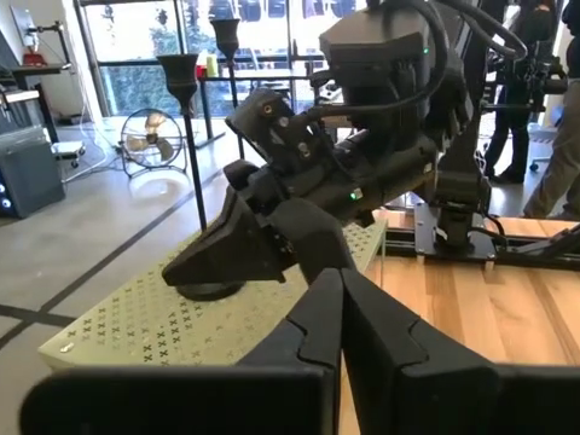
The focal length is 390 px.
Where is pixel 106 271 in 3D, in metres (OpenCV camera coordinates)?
(-1.078, 0.318, 2.345)

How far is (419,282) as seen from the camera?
64.0 centimetres

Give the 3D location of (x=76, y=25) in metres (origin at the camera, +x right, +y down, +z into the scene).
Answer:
(-2.516, -2.264, 4.718)

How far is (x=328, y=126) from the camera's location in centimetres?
23.3

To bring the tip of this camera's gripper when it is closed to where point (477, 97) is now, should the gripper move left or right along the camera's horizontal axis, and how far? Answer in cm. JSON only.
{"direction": "right", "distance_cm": 22.1}

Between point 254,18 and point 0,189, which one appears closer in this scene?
point 0,189

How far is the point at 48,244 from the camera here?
272.0 centimetres

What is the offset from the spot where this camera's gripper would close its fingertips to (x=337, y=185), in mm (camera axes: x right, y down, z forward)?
(14, -39, 120)

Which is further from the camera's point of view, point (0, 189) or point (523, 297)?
point (0, 189)

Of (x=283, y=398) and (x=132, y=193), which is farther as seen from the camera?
(x=132, y=193)

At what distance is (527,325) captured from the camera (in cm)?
52.6

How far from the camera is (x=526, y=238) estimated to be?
27.26 inches

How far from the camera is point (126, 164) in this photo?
4097 millimetres

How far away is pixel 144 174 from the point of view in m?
3.997

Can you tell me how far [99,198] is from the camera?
136.63 inches

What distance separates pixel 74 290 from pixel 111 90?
3.728 meters

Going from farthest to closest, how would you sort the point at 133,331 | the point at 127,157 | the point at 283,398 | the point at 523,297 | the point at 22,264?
the point at 127,157
the point at 22,264
the point at 523,297
the point at 133,331
the point at 283,398

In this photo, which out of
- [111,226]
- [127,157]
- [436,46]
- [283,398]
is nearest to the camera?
[283,398]

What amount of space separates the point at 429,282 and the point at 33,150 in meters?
3.494

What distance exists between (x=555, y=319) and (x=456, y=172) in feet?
0.833

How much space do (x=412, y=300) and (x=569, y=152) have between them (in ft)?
5.480

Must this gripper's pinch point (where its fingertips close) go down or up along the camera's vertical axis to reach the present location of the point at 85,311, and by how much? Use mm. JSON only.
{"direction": "down", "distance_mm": 455}

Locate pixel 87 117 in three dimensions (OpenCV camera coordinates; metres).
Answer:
(-2.562, -1.263, 5.059)

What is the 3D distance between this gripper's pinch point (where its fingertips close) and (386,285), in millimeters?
556

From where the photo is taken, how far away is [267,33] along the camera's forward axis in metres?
4.015

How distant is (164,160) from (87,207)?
0.923 m

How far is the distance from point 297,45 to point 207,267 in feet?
13.168
